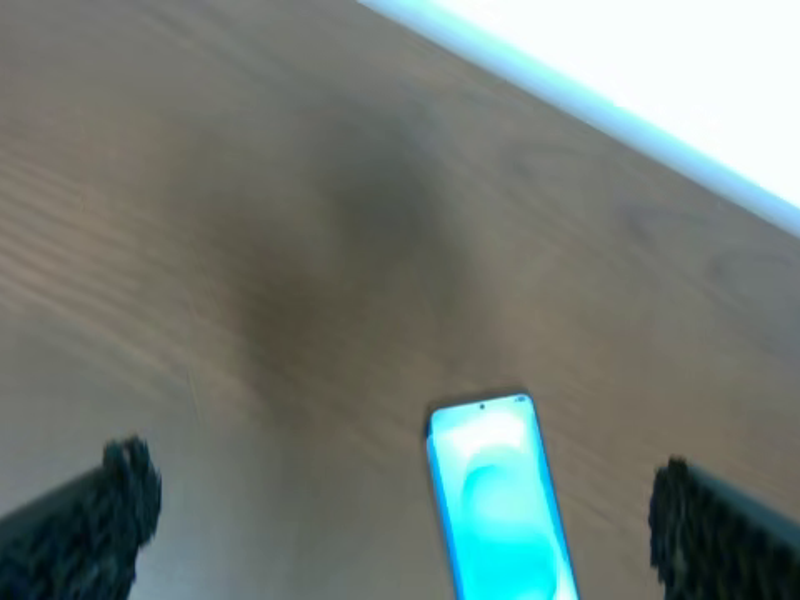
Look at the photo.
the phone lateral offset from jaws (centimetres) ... right by 6
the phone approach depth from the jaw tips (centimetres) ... 16
